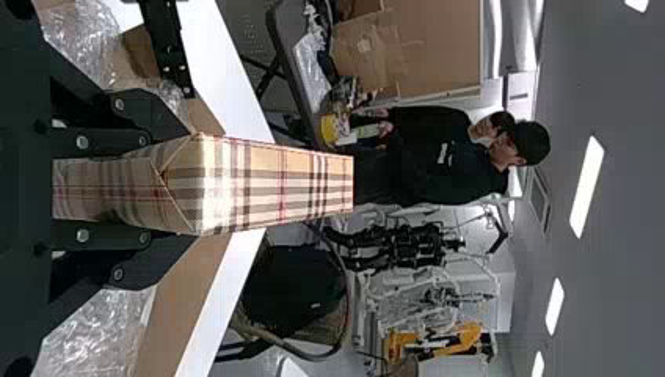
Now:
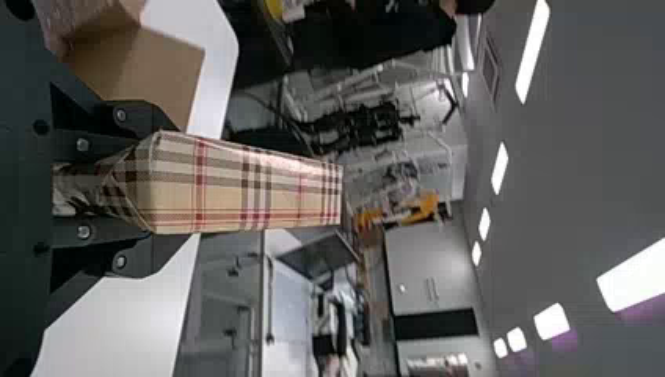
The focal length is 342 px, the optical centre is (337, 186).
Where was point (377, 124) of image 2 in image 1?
[418, 245]
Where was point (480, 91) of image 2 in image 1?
[528, 217]
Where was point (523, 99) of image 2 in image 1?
[578, 233]
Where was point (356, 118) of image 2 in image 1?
[397, 236]
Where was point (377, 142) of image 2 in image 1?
[417, 263]
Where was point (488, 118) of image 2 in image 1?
[539, 248]
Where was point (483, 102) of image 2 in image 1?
[532, 228]
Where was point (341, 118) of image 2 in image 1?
[381, 235]
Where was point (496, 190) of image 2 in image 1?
[550, 329]
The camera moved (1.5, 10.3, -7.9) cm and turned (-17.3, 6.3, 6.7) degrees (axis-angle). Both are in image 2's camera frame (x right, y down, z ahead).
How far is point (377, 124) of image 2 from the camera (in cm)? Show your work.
Same point in image 1: (418, 245)
Lens distortion: small
With the camera's turn undone = (418, 245) rotated by (17.3, -6.3, -6.7) degrees = (379, 133)
Shift in y = 133 − 124 = 9 px, too small to triangulate
Depth by eye ≈ 321.5 cm
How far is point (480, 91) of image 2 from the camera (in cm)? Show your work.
Same point in image 1: (528, 217)
Lens distortion: small
With the camera's turn undone = (528, 217) rotated by (17.3, -6.3, -6.7) degrees = (482, 94)
Shift in y = 94 − 91 = 3 px, too small to triangulate
Depth by eye ≈ 580.6 cm
